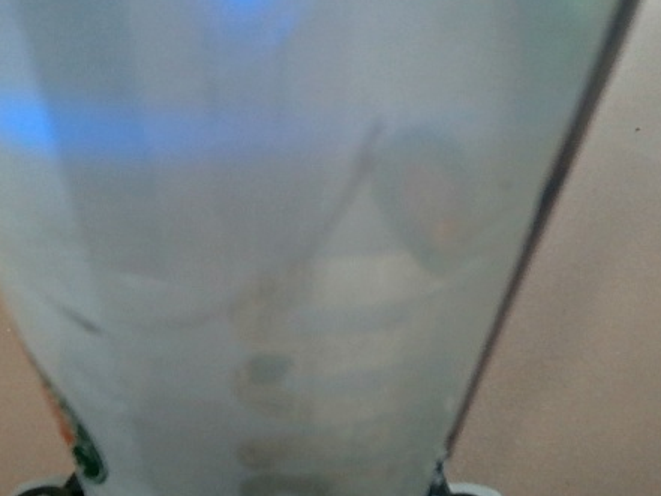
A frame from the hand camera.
the spot at (591, 484) camera depth = 206 millimetres.
the spot at (221, 408)-to-spot at (606, 201) depth gap = 256 millimetres.
larger camera distance the spot at (357, 164) or the spot at (555, 354) = The spot at (555, 354).
